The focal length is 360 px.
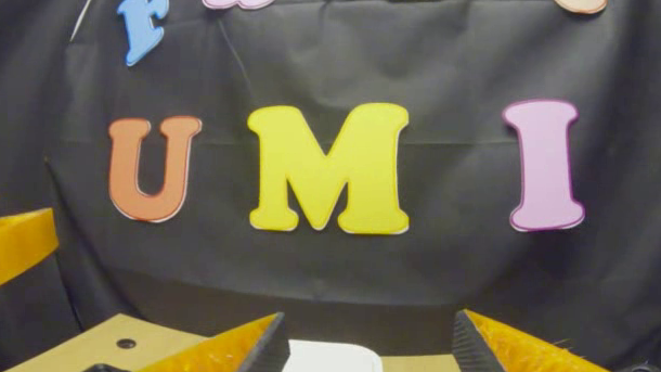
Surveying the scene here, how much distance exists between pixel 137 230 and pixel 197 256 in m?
0.20

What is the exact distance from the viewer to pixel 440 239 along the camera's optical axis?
0.66 meters

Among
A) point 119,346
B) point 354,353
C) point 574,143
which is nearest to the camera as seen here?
point 354,353

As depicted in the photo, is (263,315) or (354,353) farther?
(263,315)

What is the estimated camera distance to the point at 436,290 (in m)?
0.67

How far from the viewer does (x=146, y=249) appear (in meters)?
0.79

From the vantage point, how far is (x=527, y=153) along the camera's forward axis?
60.0 centimetres

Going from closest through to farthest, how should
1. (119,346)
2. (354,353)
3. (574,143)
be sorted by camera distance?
(354,353) → (574,143) → (119,346)

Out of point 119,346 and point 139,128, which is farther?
point 139,128

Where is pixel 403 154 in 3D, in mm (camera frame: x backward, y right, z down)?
(-681, 147, -71)

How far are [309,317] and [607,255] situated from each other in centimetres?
68.9

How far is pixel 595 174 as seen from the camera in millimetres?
560

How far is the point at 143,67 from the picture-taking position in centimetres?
80.8

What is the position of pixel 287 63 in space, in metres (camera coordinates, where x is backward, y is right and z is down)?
(-0.736, -0.103, -0.312)

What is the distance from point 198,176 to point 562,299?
2.961 ft

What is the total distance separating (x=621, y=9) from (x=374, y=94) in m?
0.68

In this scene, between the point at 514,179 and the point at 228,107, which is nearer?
the point at 514,179

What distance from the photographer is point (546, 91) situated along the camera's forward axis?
589mm

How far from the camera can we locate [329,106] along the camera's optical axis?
2.346 ft

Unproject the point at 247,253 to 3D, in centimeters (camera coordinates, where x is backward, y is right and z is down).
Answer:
(-74.5, -18.7, 17.0)

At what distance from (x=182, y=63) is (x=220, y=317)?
2.390ft

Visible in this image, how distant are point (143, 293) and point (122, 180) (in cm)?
34.6

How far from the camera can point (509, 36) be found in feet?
2.00
